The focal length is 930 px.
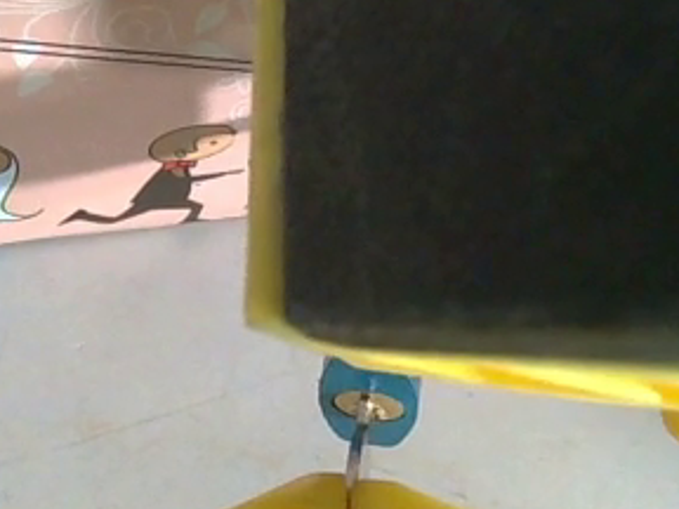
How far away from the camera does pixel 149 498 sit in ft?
0.475

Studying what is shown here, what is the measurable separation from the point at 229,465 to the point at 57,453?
2.7 cm

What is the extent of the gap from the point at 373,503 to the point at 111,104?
5.7 cm

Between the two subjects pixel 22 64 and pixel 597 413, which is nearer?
pixel 22 64

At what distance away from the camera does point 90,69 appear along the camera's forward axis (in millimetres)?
105

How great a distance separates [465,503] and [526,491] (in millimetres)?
11

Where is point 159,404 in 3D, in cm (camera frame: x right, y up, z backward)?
(-2.9, -2.4, -15.2)

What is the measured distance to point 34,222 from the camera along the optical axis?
133 millimetres

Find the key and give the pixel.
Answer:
(352,451)

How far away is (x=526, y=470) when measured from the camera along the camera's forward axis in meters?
0.162

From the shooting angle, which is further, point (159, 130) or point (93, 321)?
point (93, 321)

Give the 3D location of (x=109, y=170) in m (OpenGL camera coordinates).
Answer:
(-0.031, 0.011, -0.125)

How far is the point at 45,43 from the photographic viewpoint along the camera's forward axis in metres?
0.099

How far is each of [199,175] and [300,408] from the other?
0.152ft

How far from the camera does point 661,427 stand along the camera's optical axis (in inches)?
6.80

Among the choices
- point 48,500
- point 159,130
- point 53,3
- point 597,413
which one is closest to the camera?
point 53,3

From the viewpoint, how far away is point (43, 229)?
0.135 m

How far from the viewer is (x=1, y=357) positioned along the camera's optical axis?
14.9cm
